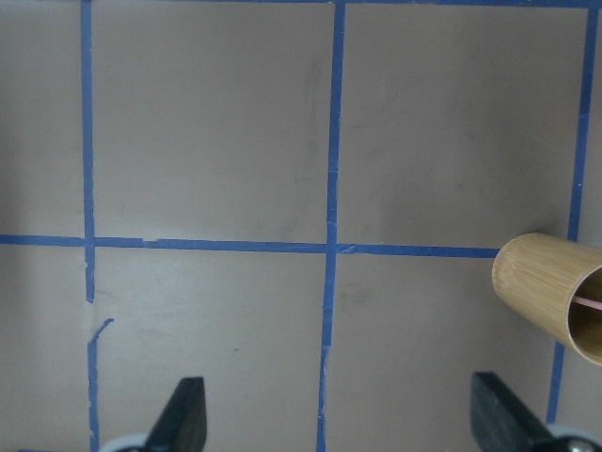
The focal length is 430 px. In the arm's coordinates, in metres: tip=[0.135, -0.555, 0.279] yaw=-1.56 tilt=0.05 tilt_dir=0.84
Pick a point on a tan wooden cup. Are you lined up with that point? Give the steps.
Tan wooden cup: pixel (540, 268)
Spot straight below the gripper: (325, 266)
Gap right in the image ~ 0.174 m
Gap up in the image ~ 0.008 m
Image right, in the arm's axes = (cos(yaw), sin(yaw)) = (cos(-1.56), sin(-1.56)) = (0.011, -1.000)
Image up, in the arm's axes = (-sin(yaw), cos(yaw)) = (1.000, 0.011)
Move = gap right * image right + gap up * image up = 0.174 * (0.011, -1.000) + 0.008 * (1.000, 0.011) = (0.010, -0.174) m
New position = tip + move = (0.135, -0.555) + (0.010, -0.174) = (0.145, -0.729) m
Distance to move = sqrt(0.010**2 + (-0.174)**2) = 0.174 m
Lined up (within 0.02 m)? 0.174 >= 0.02, so no
